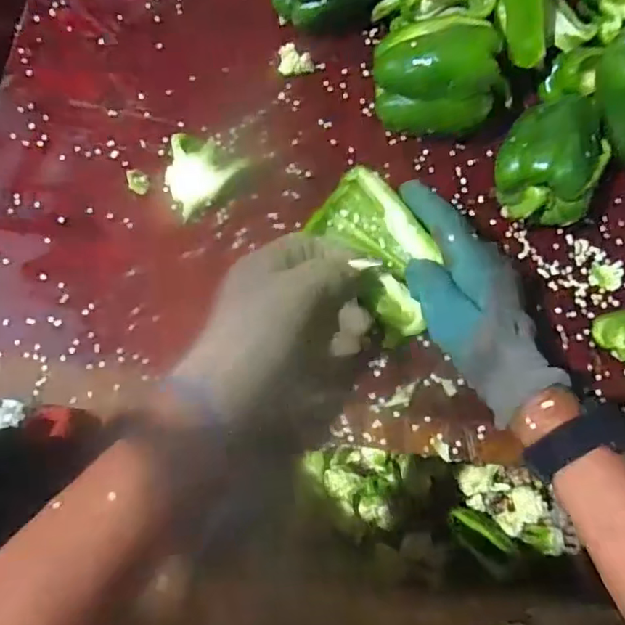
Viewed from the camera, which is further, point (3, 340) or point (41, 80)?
point (41, 80)

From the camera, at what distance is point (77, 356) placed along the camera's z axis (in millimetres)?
417

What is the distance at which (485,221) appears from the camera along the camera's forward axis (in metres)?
0.474

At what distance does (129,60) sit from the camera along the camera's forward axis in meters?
0.486

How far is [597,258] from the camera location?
1.559ft

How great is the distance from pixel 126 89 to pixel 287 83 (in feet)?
0.452

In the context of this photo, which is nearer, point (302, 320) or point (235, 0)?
point (302, 320)

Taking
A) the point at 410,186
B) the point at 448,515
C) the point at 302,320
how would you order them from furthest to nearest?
the point at 448,515 > the point at 410,186 > the point at 302,320

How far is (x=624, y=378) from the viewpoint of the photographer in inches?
17.75

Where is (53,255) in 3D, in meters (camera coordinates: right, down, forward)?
(-0.202, -0.044, 0.435)

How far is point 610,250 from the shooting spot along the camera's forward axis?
477 millimetres

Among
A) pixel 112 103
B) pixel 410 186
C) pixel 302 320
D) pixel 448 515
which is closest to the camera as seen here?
pixel 302 320

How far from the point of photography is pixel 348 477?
0.704 m

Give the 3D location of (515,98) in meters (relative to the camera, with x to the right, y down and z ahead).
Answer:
(0.173, -0.184, 0.498)

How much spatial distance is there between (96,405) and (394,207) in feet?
0.848

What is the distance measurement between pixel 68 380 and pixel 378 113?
1.070 feet

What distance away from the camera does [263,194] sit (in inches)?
18.25

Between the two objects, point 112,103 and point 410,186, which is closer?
point 410,186

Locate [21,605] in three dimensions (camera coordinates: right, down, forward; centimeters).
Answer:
(-12.8, 12.9, 24.6)

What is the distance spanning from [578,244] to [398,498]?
39.0cm

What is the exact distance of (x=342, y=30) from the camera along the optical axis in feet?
1.679

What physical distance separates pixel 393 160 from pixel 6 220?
0.317 m

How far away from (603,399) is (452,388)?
11.8 centimetres
